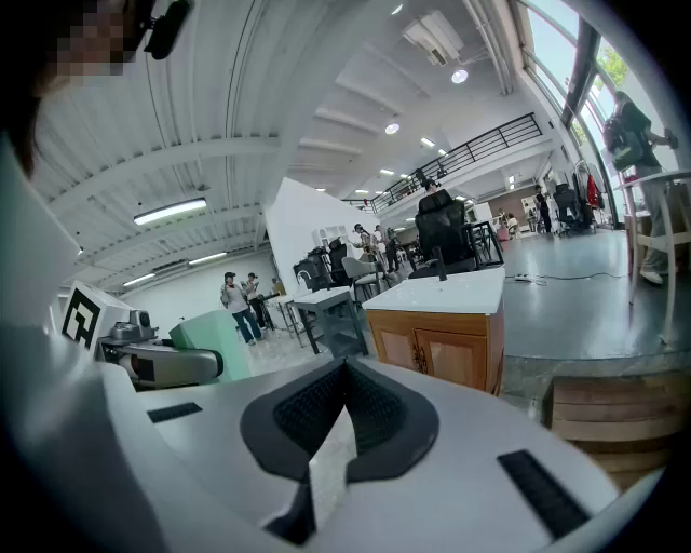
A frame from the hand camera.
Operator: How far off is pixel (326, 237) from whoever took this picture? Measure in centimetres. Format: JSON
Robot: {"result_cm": 412.4}
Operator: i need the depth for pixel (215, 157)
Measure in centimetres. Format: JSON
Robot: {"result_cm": 146.6}
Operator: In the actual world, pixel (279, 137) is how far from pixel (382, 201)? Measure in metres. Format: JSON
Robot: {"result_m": 6.049}
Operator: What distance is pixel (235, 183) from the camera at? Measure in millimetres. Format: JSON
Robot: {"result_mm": 2165}
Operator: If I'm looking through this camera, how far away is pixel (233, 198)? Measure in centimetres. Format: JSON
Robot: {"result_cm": 252.4}
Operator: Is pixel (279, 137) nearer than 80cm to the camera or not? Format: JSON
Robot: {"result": false}
